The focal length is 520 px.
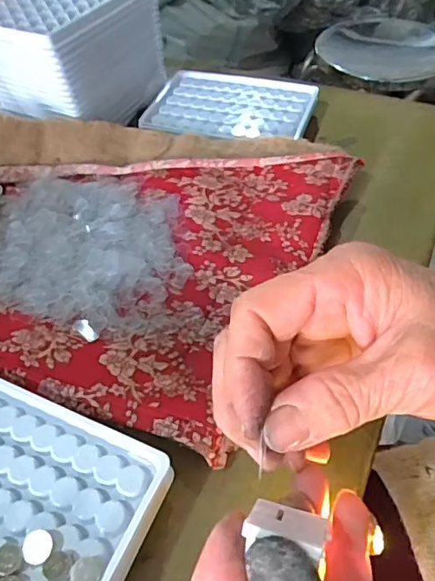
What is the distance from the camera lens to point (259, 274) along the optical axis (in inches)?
12.54

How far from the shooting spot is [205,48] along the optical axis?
144.4 cm

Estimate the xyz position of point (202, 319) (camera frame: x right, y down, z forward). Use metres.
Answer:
(-0.009, 0.016, 0.306)

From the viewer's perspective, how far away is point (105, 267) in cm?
32.5

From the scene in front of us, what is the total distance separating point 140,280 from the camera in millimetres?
323

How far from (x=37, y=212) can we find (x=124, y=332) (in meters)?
0.117

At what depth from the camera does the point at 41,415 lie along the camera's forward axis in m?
0.251

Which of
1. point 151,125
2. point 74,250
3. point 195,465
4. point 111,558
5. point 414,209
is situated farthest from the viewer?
point 151,125

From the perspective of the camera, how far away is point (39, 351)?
289 millimetres

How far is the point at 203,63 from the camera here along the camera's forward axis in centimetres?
145.5

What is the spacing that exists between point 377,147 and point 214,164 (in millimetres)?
141

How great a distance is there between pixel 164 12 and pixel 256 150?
1.157 meters

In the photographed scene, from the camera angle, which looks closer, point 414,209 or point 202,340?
point 202,340

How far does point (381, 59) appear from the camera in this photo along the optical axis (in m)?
1.018

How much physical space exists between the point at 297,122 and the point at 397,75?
28.01 inches

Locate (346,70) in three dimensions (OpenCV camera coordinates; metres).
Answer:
(0.261, -0.445, 1.051)

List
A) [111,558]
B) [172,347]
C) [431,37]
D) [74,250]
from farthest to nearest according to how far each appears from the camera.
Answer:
[431,37] > [74,250] > [172,347] > [111,558]

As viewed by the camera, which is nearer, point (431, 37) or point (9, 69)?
point (9, 69)

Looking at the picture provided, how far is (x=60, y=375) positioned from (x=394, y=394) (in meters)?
0.180

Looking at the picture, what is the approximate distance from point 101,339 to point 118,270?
49 mm

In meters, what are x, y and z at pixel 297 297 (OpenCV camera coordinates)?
(0.028, 0.002, 0.185)

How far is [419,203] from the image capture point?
37.9 cm

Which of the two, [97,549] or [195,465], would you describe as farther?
[195,465]
